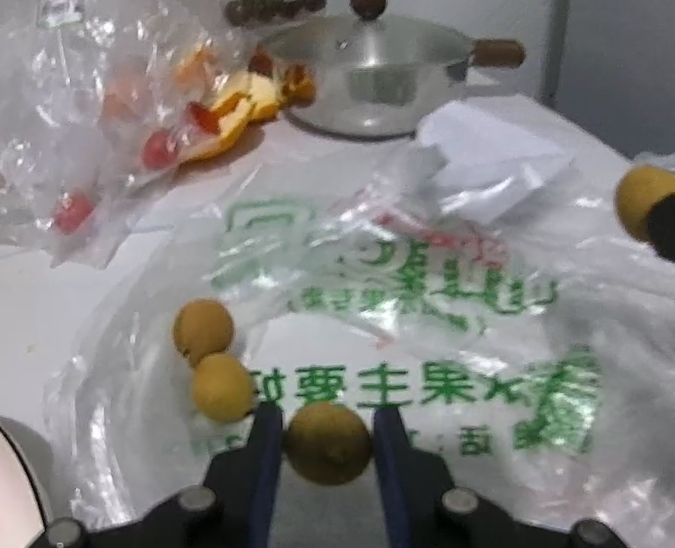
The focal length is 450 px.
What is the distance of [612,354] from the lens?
0.17 m

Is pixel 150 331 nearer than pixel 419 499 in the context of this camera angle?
No

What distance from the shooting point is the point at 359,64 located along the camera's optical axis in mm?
294

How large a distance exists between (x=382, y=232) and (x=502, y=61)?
0.892 ft

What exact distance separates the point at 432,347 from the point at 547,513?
86 millimetres

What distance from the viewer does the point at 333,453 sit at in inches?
4.55

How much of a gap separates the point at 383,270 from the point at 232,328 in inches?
3.22

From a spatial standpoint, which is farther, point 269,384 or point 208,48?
point 208,48

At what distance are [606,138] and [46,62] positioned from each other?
0.59 metres

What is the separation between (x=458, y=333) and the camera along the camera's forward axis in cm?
19.2

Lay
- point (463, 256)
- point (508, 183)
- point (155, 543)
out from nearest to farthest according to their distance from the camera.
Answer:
point (155, 543), point (508, 183), point (463, 256)

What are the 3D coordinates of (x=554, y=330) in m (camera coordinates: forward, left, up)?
(0.188, -0.101, -0.025)

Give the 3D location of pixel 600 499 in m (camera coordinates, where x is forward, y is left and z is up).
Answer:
(0.130, -0.100, -0.082)

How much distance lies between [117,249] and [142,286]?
0.355ft

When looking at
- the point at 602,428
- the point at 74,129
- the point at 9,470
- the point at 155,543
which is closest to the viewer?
the point at 155,543

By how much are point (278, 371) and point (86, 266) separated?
14.7 centimetres

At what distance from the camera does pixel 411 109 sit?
31.0 centimetres

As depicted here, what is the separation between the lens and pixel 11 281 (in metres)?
0.23

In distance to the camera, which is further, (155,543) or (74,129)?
(74,129)

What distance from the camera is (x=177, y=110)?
0.28 metres

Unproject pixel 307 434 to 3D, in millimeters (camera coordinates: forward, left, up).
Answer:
(118, 8, -45)

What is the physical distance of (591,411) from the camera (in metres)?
0.15

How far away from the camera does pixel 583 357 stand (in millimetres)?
161
